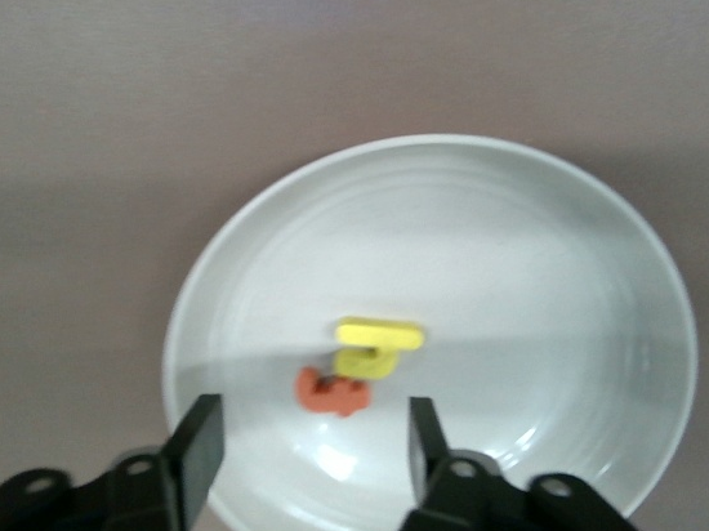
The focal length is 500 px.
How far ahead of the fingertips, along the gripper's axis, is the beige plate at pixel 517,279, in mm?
About 35 millimeters.
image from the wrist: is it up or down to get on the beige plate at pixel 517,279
Up.
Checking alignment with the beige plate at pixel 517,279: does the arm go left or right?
Right.
